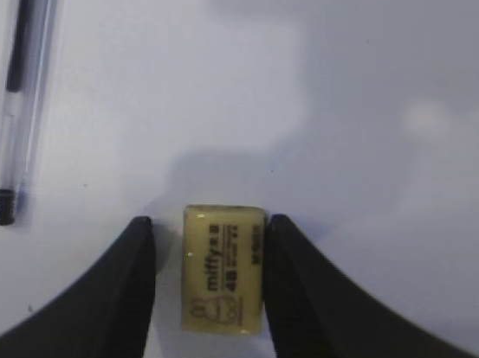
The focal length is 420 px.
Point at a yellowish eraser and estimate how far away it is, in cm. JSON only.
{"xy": [223, 270], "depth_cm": 11.3}
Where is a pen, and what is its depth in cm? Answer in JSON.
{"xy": [23, 88], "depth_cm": 12.5}
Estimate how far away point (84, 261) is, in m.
0.13
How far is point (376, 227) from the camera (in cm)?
12.5
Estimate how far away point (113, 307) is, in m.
0.08
